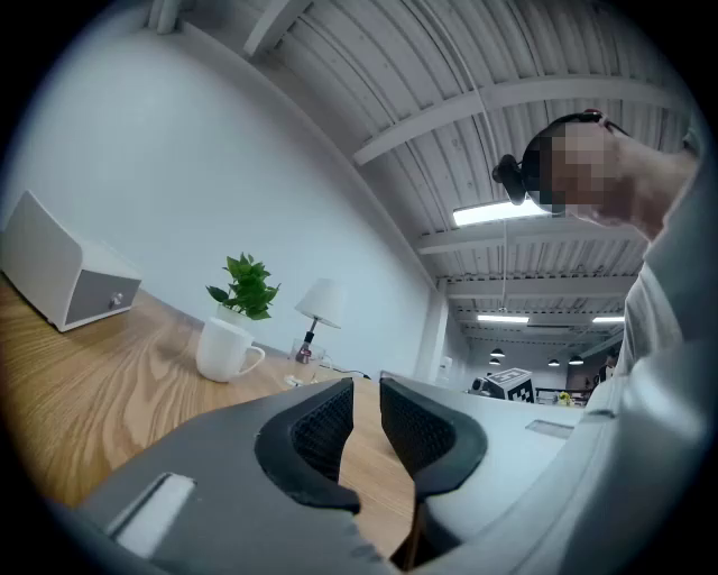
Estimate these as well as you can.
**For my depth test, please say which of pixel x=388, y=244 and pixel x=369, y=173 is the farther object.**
pixel x=388, y=244

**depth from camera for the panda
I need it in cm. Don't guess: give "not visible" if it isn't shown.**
not visible

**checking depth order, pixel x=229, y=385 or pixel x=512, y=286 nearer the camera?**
pixel x=229, y=385

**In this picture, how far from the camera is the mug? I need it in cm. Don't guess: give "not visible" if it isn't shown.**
19.4

